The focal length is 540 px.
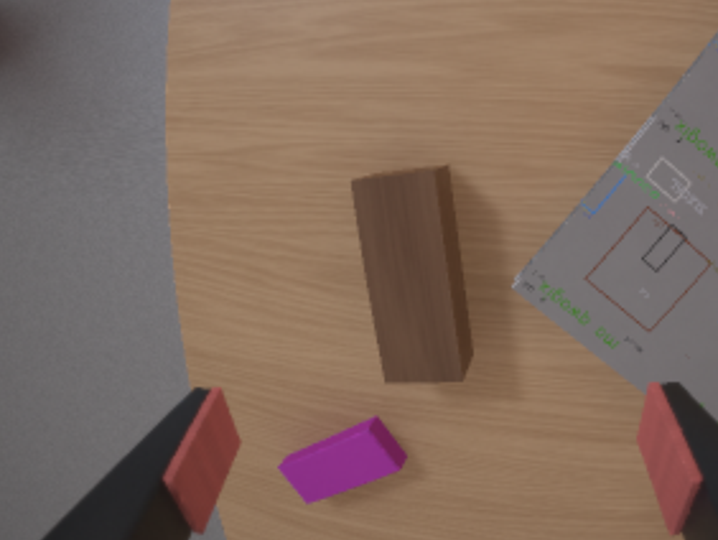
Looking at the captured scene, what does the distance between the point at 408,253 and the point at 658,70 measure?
0.451 ft

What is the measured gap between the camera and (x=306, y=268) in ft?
0.93

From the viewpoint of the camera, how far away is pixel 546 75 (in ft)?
0.70

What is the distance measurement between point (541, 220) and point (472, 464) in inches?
5.59

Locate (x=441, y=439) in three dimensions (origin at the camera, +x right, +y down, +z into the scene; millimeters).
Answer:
(42, 93, 284)

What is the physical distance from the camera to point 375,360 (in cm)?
28.4

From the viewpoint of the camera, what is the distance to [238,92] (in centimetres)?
27.3

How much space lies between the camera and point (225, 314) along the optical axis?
1.027 ft

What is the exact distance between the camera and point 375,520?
1.045 ft

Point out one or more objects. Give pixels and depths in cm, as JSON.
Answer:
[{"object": "block", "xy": [413, 273], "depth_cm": 23.0}]

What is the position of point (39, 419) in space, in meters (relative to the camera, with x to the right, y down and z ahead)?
(-1.449, 0.680, 2.081)

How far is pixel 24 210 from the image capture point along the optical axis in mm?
1752

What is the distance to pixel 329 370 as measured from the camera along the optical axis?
296 mm
